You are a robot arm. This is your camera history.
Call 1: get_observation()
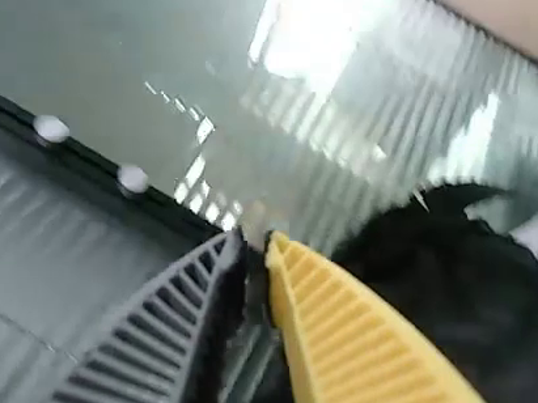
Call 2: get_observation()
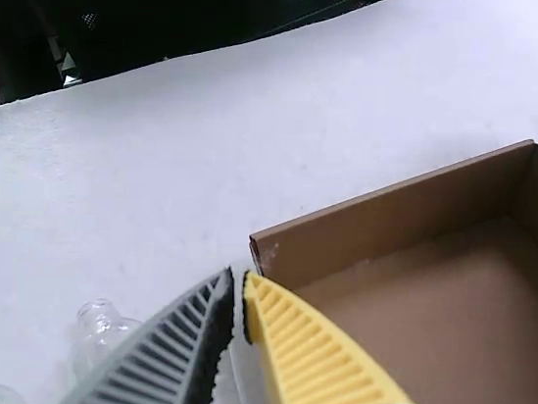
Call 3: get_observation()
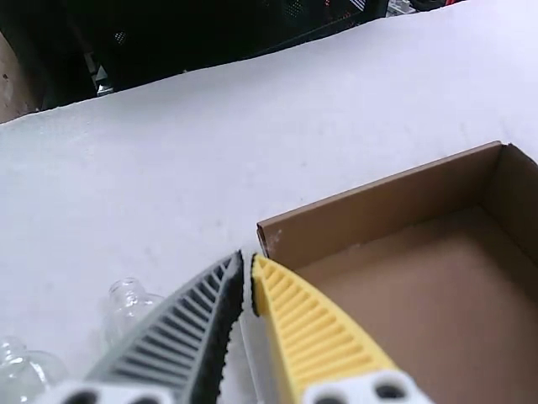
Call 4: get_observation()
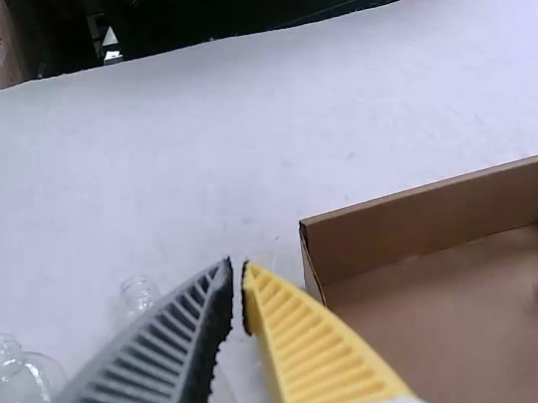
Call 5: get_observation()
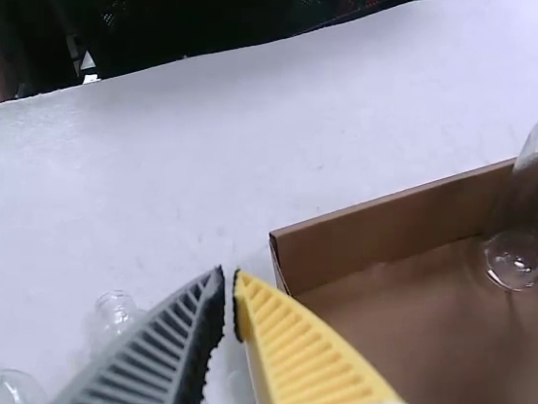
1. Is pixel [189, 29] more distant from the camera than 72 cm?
no
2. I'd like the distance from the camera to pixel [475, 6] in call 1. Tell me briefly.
It's 92.4 cm away.
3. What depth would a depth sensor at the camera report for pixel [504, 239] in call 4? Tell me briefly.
24.3 cm or so.
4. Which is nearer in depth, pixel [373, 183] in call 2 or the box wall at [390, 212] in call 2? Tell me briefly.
The box wall at [390, 212] in call 2 is closer to the camera.
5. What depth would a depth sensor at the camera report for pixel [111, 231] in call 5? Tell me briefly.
Pixel [111, 231] in call 5 sits about 27.9 cm away.
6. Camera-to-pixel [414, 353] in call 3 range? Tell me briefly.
I'd estimate 19.7 cm.
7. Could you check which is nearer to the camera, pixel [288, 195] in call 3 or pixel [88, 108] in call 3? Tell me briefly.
It's pixel [288, 195] in call 3.
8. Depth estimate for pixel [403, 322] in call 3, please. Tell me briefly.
Estimated at 20.8 cm.
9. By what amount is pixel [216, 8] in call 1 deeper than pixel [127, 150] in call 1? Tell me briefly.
Approximately 14.5 cm.
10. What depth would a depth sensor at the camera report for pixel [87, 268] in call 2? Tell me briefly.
Pixel [87, 268] in call 2 sits about 26.3 cm away.
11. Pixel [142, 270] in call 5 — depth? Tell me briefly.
I'd estimate 25.7 cm.
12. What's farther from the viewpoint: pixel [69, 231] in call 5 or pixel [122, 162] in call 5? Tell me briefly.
Pixel [122, 162] in call 5 is farther.
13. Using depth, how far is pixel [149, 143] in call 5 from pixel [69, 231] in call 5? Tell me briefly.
I'd say 9.5 cm.
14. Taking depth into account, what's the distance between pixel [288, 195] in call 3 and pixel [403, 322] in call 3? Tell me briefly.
12.0 cm
